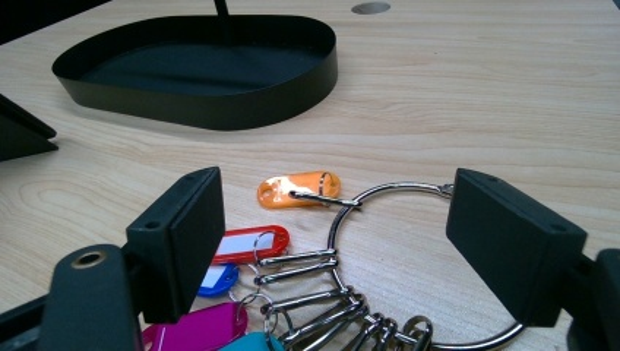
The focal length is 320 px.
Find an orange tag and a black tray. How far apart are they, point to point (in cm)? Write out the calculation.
Orange tag: at (319, 182), depth ~ 17.6 cm
Black tray: at (220, 72), depth ~ 31.4 cm
Difference in the image plane ~ 14.1 cm
Depth difference = 31.4 - 17.6 = 13.8 cm
Straight-line distance = sqrt(difference in the image plane**2 + depth difference**2) = sqrt(14.1**2 + 13.8**2) = 19.7 cm
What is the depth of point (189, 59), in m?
0.348
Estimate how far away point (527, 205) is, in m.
0.074
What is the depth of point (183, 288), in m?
0.071
